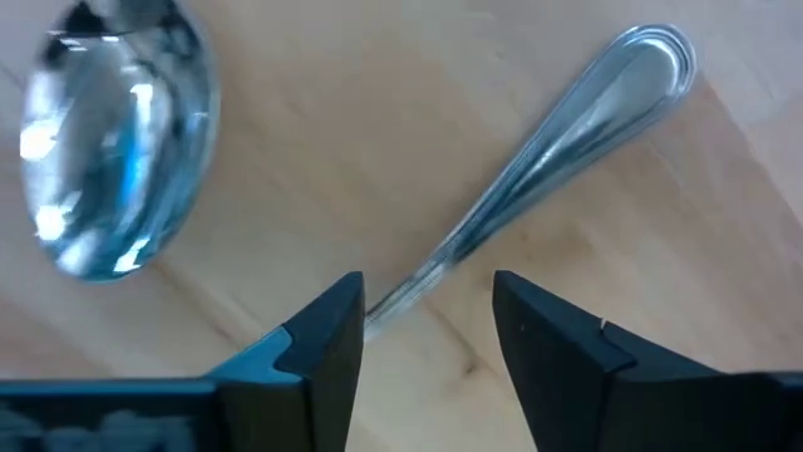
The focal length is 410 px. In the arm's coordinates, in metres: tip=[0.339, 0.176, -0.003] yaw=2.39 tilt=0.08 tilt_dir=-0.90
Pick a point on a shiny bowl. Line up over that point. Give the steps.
Shiny bowl: at (108, 163)
Going straight down, the gripper lands at: (440, 273)
Error right in the image ≈ -0.081 m
Error up in the image ≈ 0.035 m
Image right, in the arm's axes = (cos(yaw), sin(yaw)) = (cos(2.39), sin(2.39)) = (-0.731, 0.683)
Image up, in the arm's axes = (-sin(yaw), cos(yaw)) = (-0.683, -0.731)
Move = error right * image right + error up * image up = -0.081 * (-0.731, 0.683) + 0.035 * (-0.683, -0.731) = (0.035, -0.081) m
Goal = tip + move = (0.339, 0.176) + (0.035, -0.081) = (0.374, 0.095) m
Distance to move = sqrt(0.035^2 + (-0.081)^2) = 0.088 m
Lined up to begin with (within 0.02 m)? 0.088 >= 0.02, so no
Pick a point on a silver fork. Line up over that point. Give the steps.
Silver fork: at (551, 143)
Going straight down, the gripper lands at: (440, 273)
Error right in the image ≈ 0.027 m
Error up in the image ≈ 0.038 m
Image right, in the arm's axes = (cos(yaw), sin(yaw)) = (cos(2.39), sin(2.39)) = (-0.731, 0.683)
Image up, in the arm's axes = (-sin(yaw), cos(yaw)) = (-0.683, -0.731)
Move = error right * image right + error up * image up = 0.027 * (-0.731, 0.683) + 0.038 * (-0.683, -0.731) = (-0.046, -0.009) m
Goal = tip + move = (0.339, 0.176) + (-0.046, -0.009) = (0.293, 0.167) m
Distance to move = sqrt((-0.046)^2 + (-0.009)^2) = 0.047 m
Lined up to begin with (within 0.02 m)? 0.047 >= 0.02, so no
